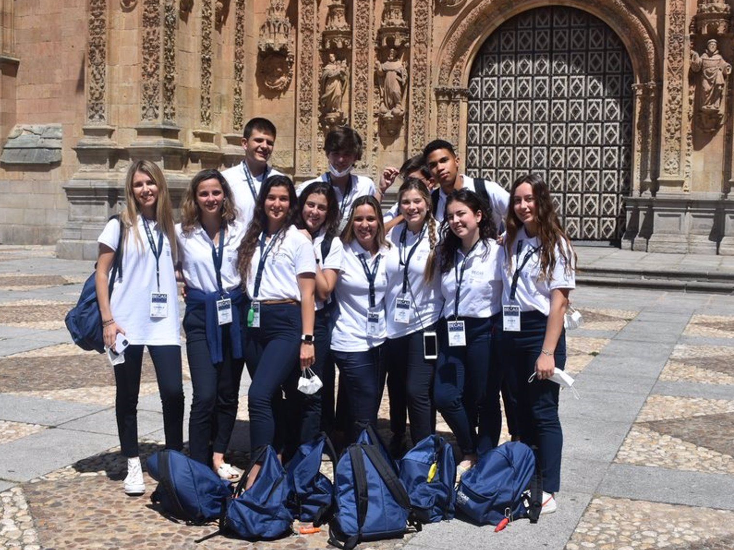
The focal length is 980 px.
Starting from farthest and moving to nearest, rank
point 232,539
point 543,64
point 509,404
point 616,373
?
point 543,64 → point 616,373 → point 509,404 → point 232,539

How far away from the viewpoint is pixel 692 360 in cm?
853

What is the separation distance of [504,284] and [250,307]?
1305mm

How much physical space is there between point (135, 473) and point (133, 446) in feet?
0.52

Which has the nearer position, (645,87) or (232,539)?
(232,539)

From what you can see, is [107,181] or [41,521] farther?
[107,181]

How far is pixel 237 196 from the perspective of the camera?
5408mm

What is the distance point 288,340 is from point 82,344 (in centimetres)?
103

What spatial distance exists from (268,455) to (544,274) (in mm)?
1588

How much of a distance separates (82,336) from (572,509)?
254 centimetres

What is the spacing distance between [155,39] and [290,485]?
1358 centimetres

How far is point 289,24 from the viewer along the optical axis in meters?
20.3

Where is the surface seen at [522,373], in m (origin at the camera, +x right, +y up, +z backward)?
(0.79, -0.50, -4.96)

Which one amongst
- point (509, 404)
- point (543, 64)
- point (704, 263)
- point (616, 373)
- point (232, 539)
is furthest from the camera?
point (543, 64)

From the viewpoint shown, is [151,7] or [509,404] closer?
[509,404]

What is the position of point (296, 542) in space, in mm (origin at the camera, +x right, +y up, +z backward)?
(-309, -1178, -4293)

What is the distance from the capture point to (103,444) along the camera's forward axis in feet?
18.6

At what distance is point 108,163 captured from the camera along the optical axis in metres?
16.9

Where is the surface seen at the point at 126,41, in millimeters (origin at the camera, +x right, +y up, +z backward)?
(-4186, 4069, -16934)

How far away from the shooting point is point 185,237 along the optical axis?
16.7 feet

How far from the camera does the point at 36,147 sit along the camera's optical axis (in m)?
19.8

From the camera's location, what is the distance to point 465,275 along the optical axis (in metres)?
5.10

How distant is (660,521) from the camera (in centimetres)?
451
